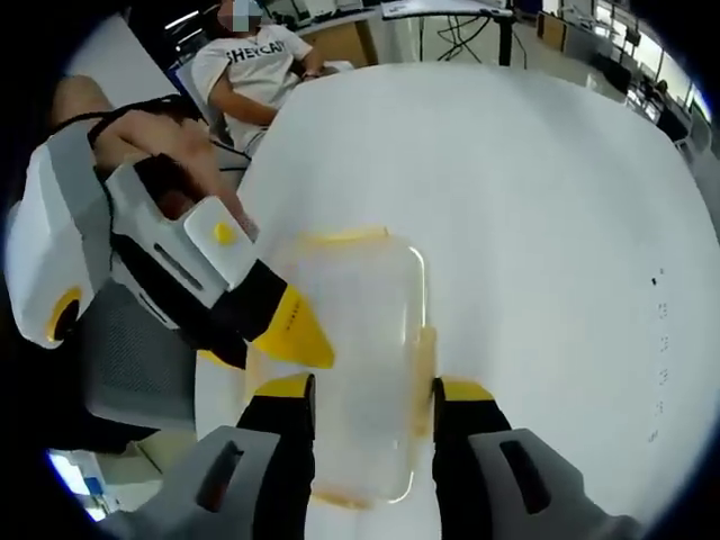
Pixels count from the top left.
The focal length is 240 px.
[request] What's the depth of point (x=417, y=385) in this frame?
A) 31.5 cm B) 17.7 cm
[reply] B) 17.7 cm
[request] Compute the depth of point (x=252, y=128) in camera coordinates.
A) 59.3 cm B) 122.1 cm
[reply] A) 59.3 cm
[request] please estimate depth for point (x=389, y=206)
A) 14.2 cm B) 23.7 cm
[reply] B) 23.7 cm
[request] is point (x=426, y=327) behind point (x=505, y=171) depth-wise
A) No B) Yes
[reply] A) No
[request] What depth would a depth sensor at the camera report for point (x=389, y=250)?
A) 22.2 cm B) 10.1 cm C) 4.6 cm D) 48.7 cm
[reply] A) 22.2 cm
[request] Depth reading at point (x=216, y=351)?
A) 2.5 cm B) 12.4 cm C) 4.2 cm D) 7.3 cm
[reply] B) 12.4 cm
